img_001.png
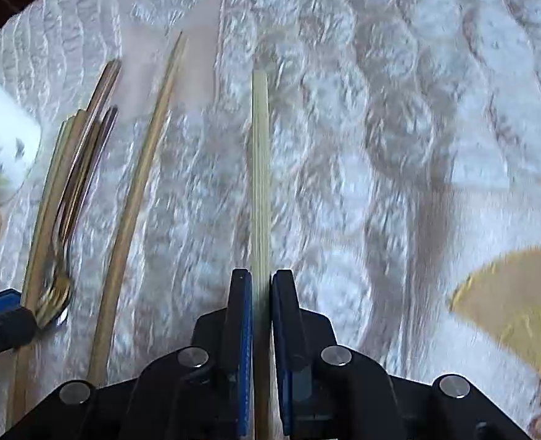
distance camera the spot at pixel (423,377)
~0.113 m
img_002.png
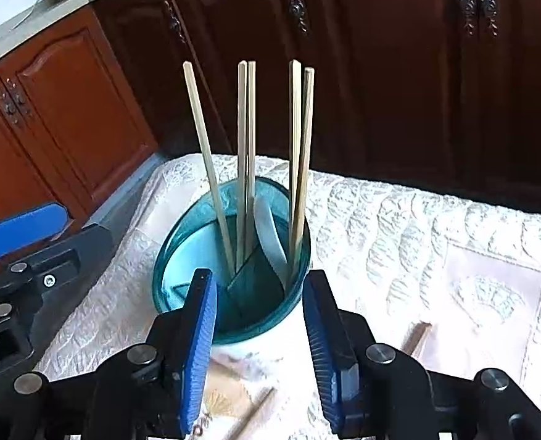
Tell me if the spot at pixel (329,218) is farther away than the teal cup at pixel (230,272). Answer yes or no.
yes
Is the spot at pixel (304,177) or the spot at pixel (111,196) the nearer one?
the spot at pixel (304,177)
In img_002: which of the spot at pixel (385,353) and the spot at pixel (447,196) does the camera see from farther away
the spot at pixel (447,196)
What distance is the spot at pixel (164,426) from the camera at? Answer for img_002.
~0.074 m
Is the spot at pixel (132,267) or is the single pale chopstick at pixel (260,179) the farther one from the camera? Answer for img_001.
the spot at pixel (132,267)
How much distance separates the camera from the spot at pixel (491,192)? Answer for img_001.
~0.121 m
